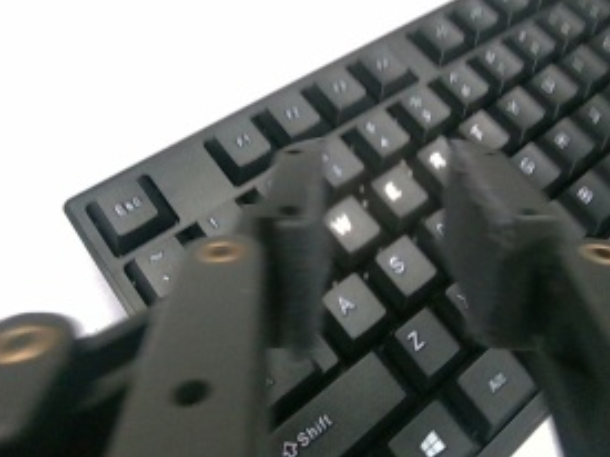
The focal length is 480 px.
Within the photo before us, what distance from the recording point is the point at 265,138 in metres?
0.15

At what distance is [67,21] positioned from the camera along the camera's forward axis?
0.637 ft

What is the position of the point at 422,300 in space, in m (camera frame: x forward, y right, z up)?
(0.132, 0.033, -0.020)

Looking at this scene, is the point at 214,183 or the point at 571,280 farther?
the point at 214,183

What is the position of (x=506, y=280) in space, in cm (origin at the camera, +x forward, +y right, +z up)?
(8.0, 3.5, -0.9)

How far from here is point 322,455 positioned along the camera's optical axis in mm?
112

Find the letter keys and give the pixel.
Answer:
(404, 262)

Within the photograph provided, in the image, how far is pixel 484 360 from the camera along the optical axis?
123 millimetres

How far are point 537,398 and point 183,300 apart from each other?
0.331 ft

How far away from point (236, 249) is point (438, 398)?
0.07 meters

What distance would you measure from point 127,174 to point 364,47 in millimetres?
90

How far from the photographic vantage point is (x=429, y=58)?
0.556ft

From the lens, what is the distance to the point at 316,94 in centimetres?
15.8

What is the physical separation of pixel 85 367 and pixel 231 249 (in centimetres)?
2.7

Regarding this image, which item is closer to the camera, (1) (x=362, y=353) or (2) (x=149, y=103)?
(1) (x=362, y=353)

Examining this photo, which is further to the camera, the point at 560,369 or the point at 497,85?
the point at 497,85

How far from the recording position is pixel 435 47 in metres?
0.17

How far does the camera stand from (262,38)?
0.20 metres
